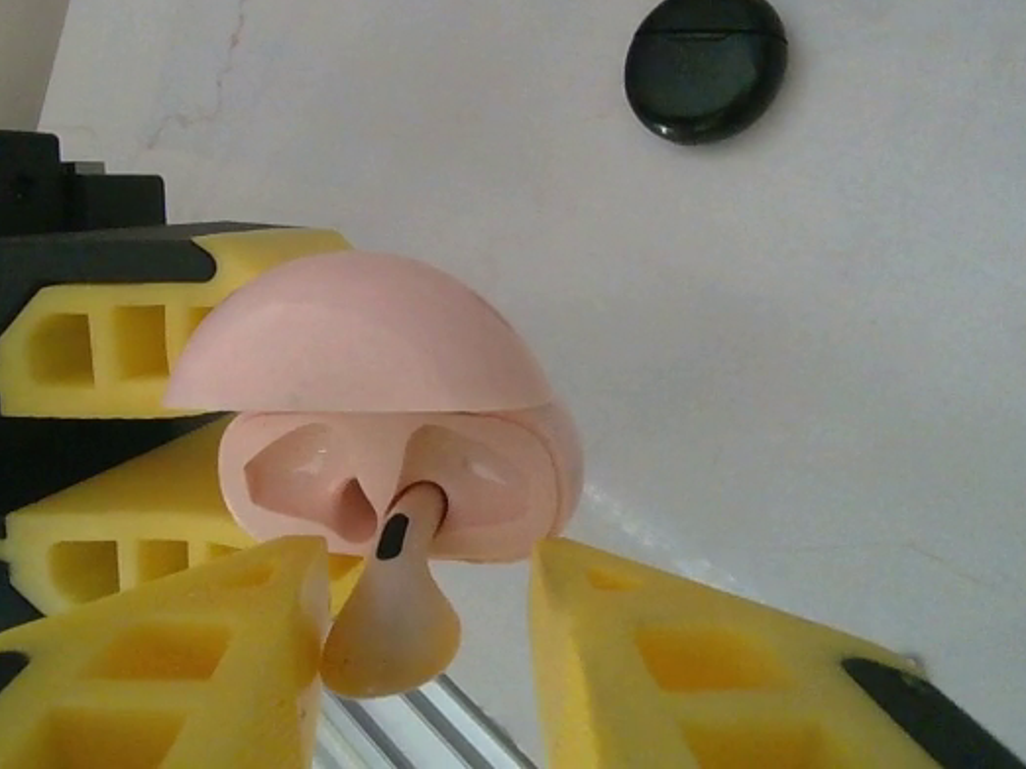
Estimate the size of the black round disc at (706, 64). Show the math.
Real size: about 4.6 cm
Edges: (654, 12), (757, 115)
Size in pixels = sqrt((757 - 654)^2 + (115 - 12)^2) = 146 px
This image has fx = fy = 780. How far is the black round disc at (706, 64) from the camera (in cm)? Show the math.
Distance = focal length * real size / size in pixels = 780 * 4.6 / 146 = 24.6 cm
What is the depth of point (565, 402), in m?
0.280
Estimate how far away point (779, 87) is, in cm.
23.7
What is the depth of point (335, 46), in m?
0.363
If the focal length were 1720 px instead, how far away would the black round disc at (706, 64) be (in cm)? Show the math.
Distance = focal length * real size / size in pixels = 1720 * 4.6 / 146 = 54.2 cm
